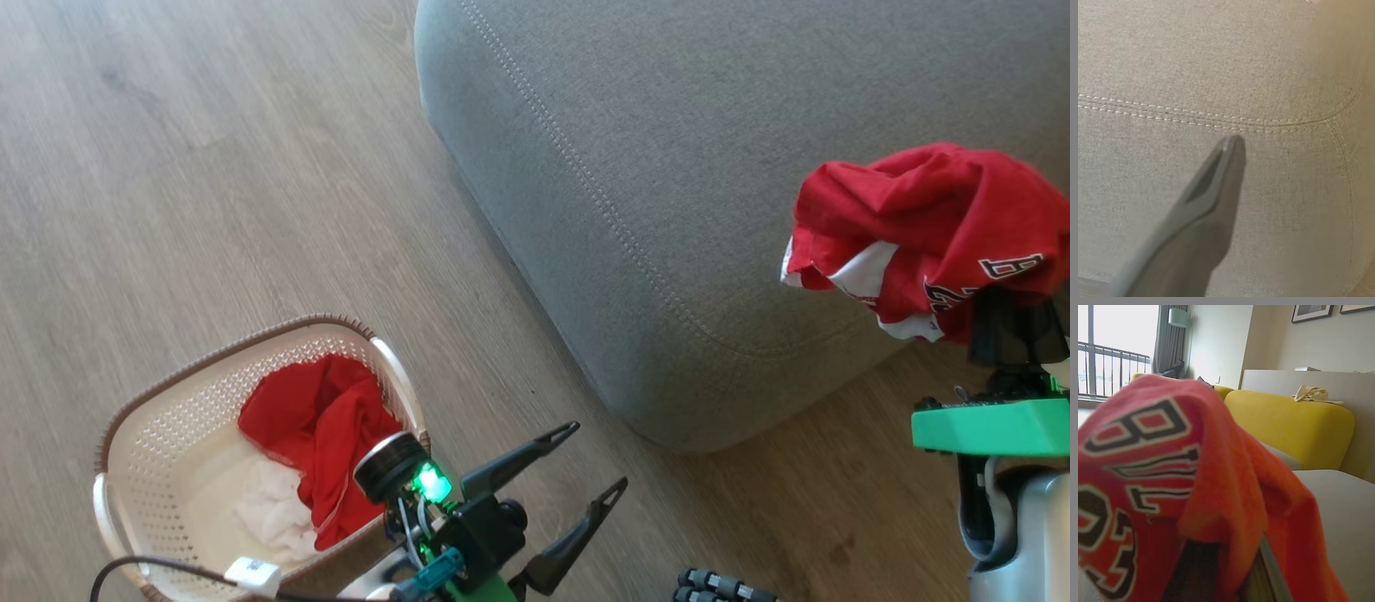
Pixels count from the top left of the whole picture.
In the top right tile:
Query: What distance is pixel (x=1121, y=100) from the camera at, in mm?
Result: approx. 350 millimeters
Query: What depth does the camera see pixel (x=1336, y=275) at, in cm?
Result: approx. 39.6 centimeters
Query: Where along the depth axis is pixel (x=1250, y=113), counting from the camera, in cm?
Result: approx. 32.1 centimeters
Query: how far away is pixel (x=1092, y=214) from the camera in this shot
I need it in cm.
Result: approx. 40.7 centimeters
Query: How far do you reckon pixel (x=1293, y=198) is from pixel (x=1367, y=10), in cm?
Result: approx. 24.4 centimeters
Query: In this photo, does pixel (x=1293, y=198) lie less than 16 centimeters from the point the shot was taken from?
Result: nope
